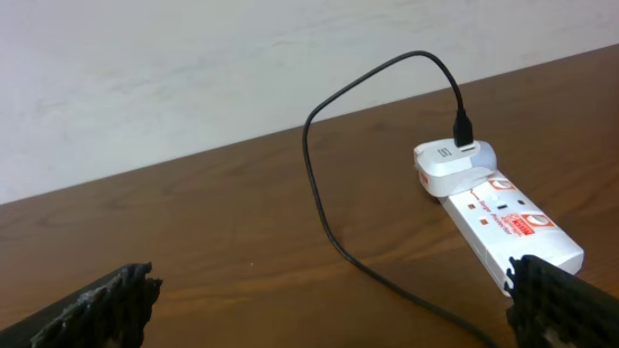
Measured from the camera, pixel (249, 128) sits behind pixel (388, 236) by 27.3 centimetres.
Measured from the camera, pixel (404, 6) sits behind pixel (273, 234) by 14.4 centimetres.
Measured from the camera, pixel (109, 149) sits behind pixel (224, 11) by 9.3 centimetres.
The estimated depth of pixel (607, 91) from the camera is 46.3 centimetres.
